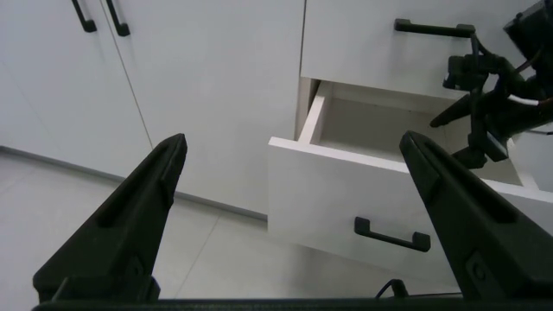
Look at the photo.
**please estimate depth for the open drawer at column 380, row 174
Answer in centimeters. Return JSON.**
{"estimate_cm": 35.4}

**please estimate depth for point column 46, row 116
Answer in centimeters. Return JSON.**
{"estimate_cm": 77.6}

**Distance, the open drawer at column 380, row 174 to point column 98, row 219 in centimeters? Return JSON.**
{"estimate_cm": 33.0}

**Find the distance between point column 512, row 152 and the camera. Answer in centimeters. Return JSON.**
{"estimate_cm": 42.5}

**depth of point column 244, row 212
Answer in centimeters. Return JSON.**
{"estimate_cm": 86.5}

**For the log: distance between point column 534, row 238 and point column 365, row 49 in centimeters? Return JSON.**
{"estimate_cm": 42.6}

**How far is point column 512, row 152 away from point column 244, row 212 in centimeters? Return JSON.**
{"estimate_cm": 65.5}

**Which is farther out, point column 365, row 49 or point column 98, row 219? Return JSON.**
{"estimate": "point column 365, row 49"}

